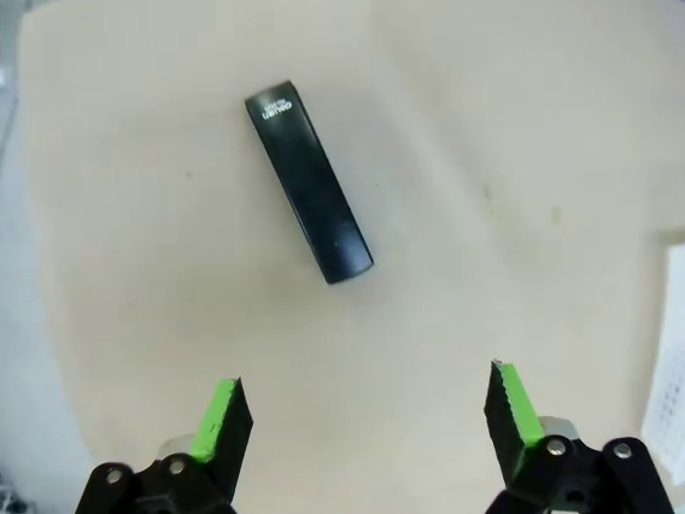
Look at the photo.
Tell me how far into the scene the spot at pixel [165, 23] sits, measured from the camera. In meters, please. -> Approx. 0.244 meters.
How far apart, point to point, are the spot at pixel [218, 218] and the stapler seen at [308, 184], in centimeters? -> Approx. 6.1 centimeters.
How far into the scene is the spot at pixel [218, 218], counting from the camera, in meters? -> Approx. 0.265 meters.
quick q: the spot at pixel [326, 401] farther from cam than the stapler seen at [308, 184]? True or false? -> True.
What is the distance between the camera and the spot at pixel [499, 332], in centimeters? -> Approx. 32.4 centimeters.
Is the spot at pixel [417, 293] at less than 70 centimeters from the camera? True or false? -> True.
